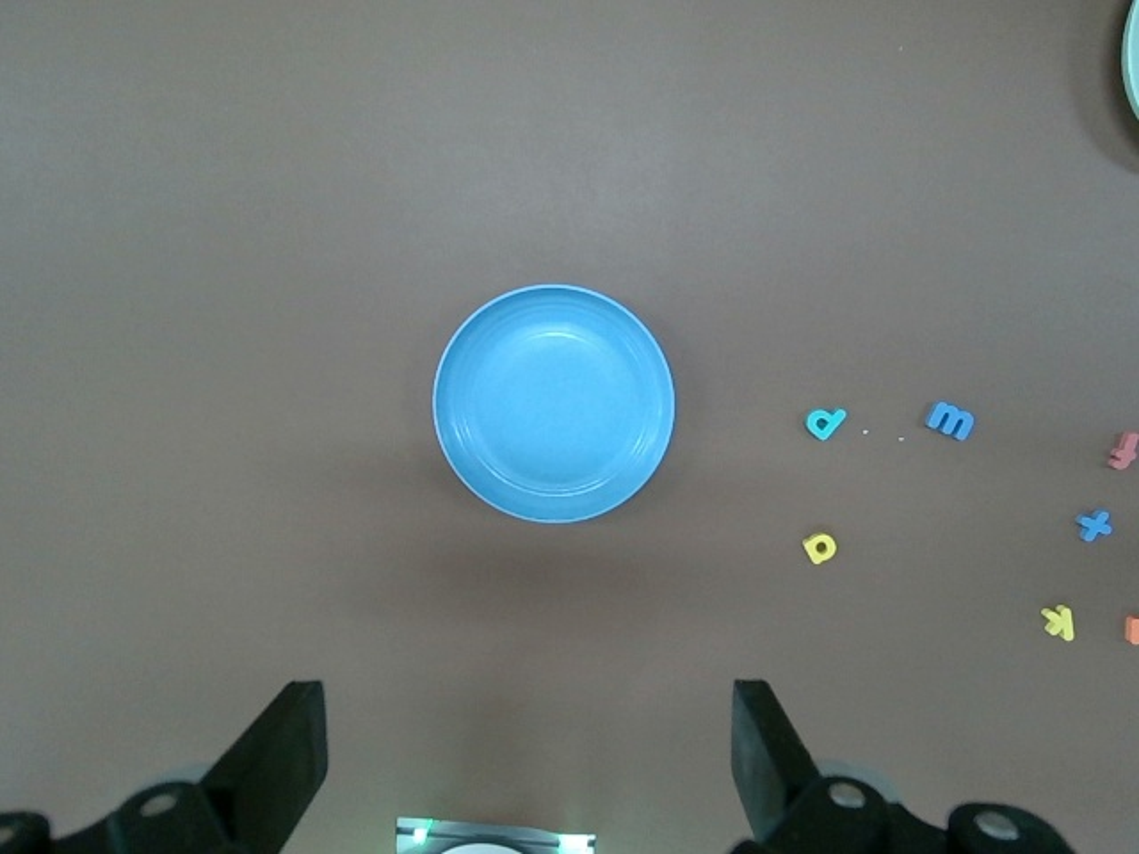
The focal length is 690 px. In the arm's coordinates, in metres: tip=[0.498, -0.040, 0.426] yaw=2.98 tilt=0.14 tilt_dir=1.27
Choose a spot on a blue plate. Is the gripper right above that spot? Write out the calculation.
Blue plate: at (556, 404)
Spot straight below the gripper: (571, 395)
Gap right in the image: about -0.013 m
Gap up in the image: about -0.008 m
Image right, in the arm's axes = (cos(yaw), sin(yaw)) = (cos(2.98), sin(2.98)) = (-0.987, 0.161)
Image up, in the arm's axes = (-sin(yaw), cos(yaw)) = (-0.161, -0.987)
Move = gap right * image right + gap up * image up = -0.013 * (-0.987, 0.161) + (-0.008) * (-0.161, -0.987) = (0.014, 0.006) m
Target = tip + move = (0.498, -0.040) + (0.014, 0.006) = (0.512, -0.034) m
Distance to move = sqrt(0.014^2 + 0.006^2) = 0.015 m
Lined up (within 0.02 m)? 0.015 < 0.02, so yes
